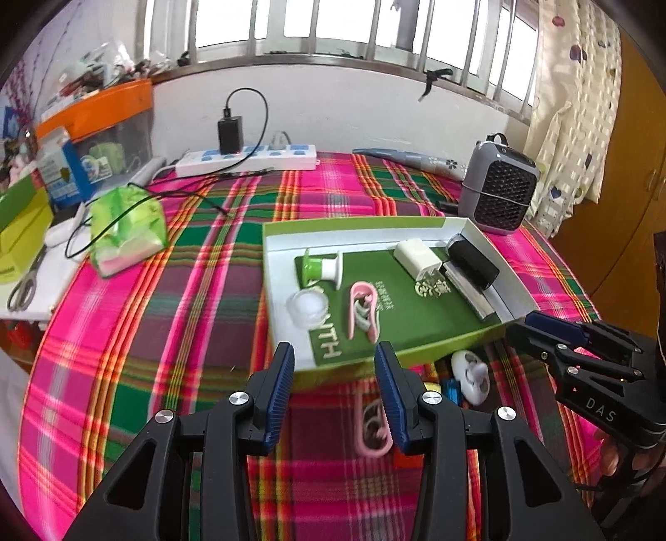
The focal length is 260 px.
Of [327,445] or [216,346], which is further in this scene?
[216,346]

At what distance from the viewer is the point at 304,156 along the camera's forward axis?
38.8 centimetres

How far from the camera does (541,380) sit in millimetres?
170

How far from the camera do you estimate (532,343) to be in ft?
0.412

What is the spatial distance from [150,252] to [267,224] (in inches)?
5.43

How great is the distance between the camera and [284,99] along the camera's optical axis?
1.553ft

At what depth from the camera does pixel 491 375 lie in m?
0.176

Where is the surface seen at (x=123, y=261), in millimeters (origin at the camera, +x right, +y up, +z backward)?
(-217, 22, -202)

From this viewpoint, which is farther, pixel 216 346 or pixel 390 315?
pixel 390 315

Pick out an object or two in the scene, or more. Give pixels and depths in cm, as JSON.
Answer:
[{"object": "pink clip", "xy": [372, 429], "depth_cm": 13.7}]

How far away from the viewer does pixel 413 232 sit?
0.895 feet

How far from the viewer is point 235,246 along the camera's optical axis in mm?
249

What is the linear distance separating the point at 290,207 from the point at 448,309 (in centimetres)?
21.8

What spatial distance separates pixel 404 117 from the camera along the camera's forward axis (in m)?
0.539

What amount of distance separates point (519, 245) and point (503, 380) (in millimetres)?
257

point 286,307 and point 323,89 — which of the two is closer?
point 286,307

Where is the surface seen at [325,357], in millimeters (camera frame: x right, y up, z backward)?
(-5, -53, -178)

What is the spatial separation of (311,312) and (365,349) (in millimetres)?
49
